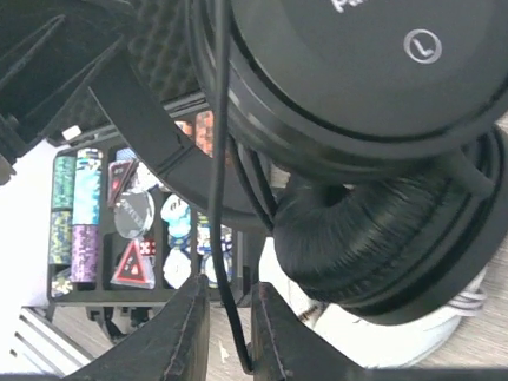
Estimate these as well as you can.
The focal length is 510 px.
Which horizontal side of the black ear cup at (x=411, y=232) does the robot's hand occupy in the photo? left
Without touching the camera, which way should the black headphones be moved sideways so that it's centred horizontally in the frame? left
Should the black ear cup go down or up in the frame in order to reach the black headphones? up
